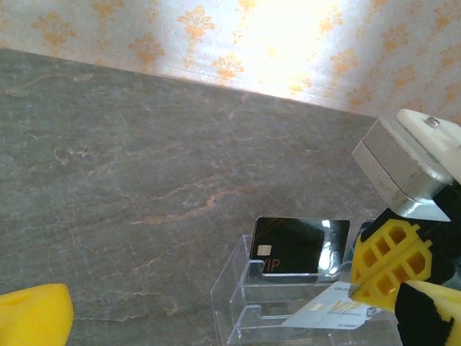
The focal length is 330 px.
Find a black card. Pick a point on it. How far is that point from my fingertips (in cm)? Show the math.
Where the fingertips would meet: pixel (231, 300), depth ≈ 9.4 cm
Black card: pixel (292, 246), depth ≈ 26.5 cm
Forward = object depth - fingertip depth = 26.5 - 9.4 = 17.1 cm
Right of the fingertips ≈ 5.1 cm
Down from the fingertips ≈ 2.0 cm
Straight-line distance = √(forward² + right² + down²) = √(17.1² + 5.1² + 2.0²) = 18.0 cm
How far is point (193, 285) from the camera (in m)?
0.321
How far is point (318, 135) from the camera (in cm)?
59.4
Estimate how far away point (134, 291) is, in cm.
30.0
